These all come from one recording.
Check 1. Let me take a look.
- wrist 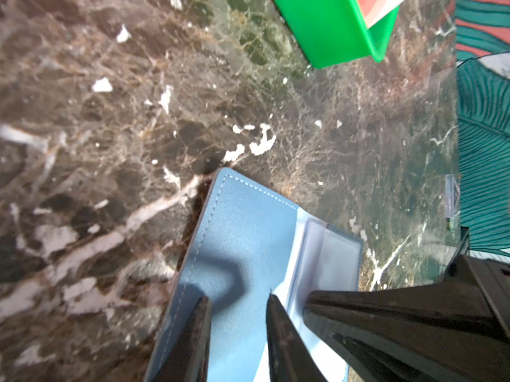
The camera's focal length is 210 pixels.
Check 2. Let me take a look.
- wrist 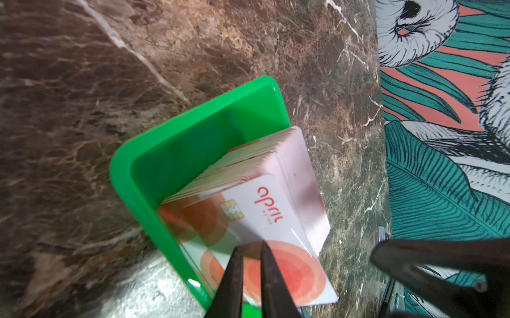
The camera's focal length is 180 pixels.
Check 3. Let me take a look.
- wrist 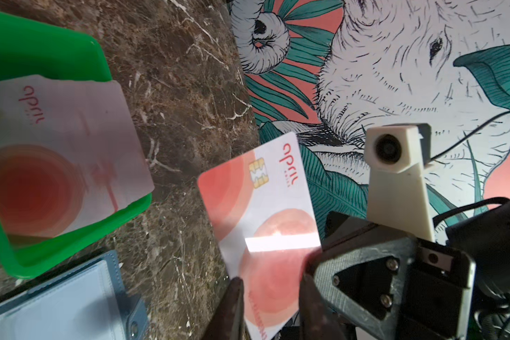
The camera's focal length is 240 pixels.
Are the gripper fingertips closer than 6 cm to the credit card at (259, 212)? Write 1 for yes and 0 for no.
1
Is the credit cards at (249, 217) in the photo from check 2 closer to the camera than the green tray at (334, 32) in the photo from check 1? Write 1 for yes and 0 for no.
1
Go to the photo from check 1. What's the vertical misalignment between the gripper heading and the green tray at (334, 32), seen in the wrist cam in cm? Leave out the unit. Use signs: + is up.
10.5
